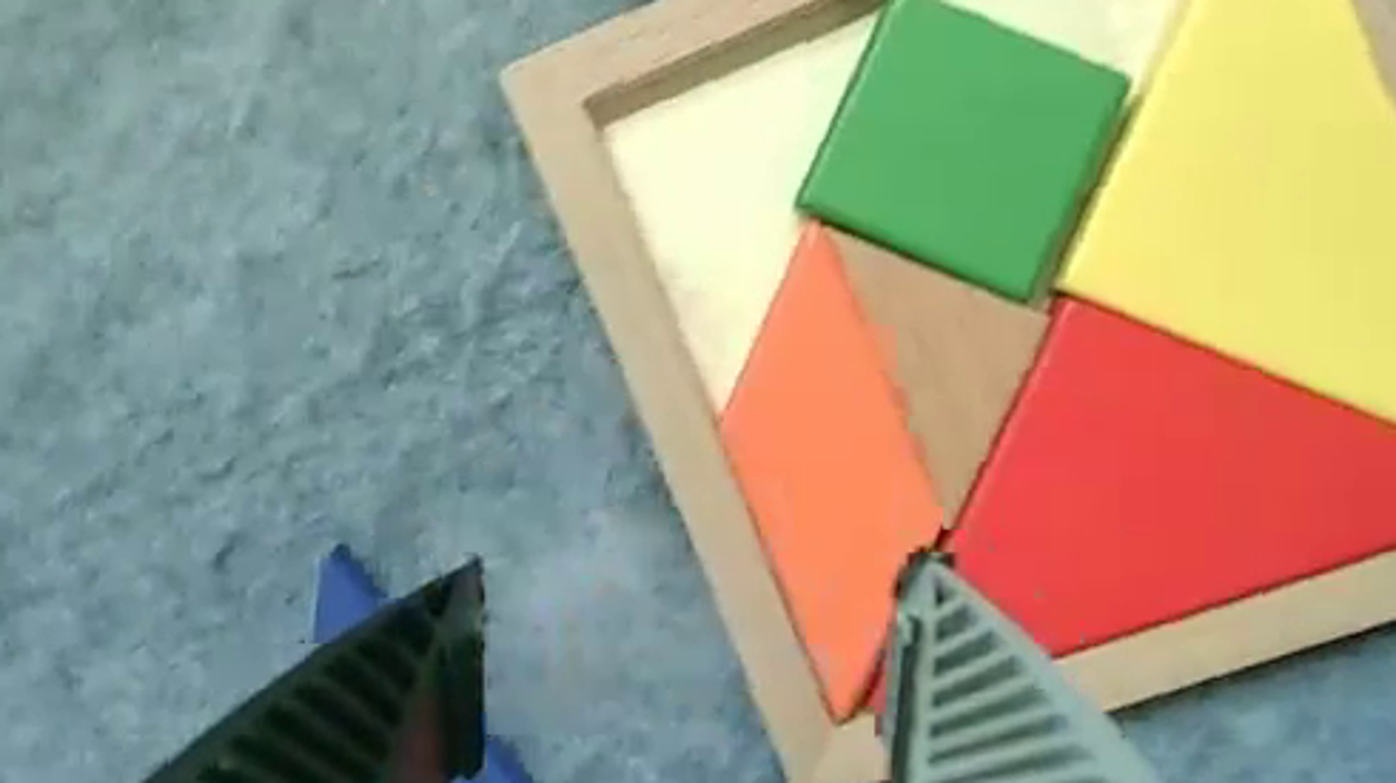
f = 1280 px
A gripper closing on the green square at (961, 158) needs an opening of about 3.5 centimeters.
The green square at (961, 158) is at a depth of 18.1 centimeters.
